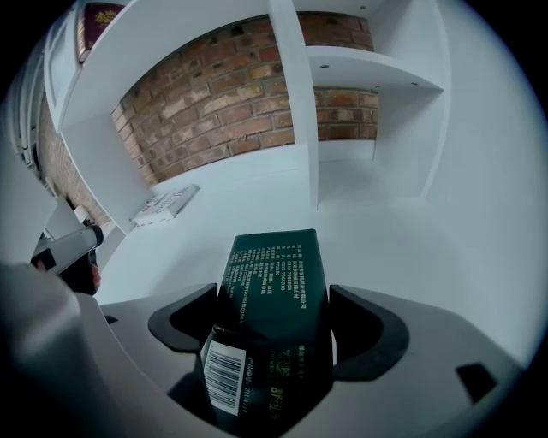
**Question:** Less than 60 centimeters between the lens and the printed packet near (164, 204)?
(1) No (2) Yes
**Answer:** 2

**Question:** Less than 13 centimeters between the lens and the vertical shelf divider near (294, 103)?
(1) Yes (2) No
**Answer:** 2

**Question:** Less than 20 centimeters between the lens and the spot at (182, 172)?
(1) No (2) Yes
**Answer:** 1

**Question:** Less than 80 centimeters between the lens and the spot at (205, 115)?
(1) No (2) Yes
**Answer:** 2

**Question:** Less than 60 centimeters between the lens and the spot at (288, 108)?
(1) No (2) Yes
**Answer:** 2

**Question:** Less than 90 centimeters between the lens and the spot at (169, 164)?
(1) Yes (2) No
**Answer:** 1

